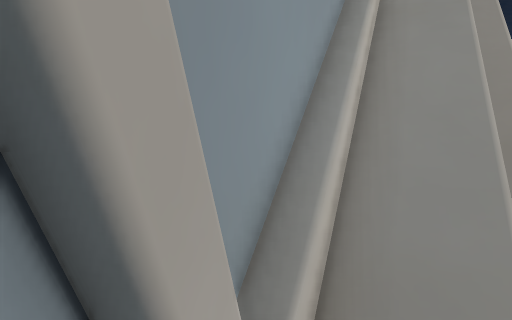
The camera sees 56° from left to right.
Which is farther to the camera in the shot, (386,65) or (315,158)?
(386,65)

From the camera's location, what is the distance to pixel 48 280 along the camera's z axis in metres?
0.122

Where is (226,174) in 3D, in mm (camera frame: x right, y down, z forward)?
(-15, 7, 244)

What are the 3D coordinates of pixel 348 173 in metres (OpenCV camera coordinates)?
(0.076, 0.011, 0.399)

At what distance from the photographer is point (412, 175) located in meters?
0.387

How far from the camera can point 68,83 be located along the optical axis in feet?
0.300

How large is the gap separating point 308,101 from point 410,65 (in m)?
0.165

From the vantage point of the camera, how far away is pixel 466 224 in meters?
0.338

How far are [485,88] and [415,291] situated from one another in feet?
0.887

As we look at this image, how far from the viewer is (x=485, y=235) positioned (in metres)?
0.328

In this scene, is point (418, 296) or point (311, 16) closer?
point (418, 296)

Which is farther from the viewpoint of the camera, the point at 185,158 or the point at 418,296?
the point at 418,296

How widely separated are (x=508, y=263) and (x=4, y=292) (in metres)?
0.296

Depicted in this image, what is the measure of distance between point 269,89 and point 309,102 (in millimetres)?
134

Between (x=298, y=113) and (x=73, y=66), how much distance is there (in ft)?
1.054

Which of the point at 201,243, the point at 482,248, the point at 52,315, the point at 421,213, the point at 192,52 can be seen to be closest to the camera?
the point at 52,315

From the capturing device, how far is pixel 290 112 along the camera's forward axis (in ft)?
1.228

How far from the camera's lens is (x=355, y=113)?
46.1 cm

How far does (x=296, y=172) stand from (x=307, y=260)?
0.280 feet

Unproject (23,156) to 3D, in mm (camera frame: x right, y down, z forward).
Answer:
(-50, -1, 104)

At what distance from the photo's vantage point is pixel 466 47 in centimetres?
55.6

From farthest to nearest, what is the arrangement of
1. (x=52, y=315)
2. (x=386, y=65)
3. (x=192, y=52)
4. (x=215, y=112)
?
(x=386, y=65), (x=215, y=112), (x=192, y=52), (x=52, y=315)

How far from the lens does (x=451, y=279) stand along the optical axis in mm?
302
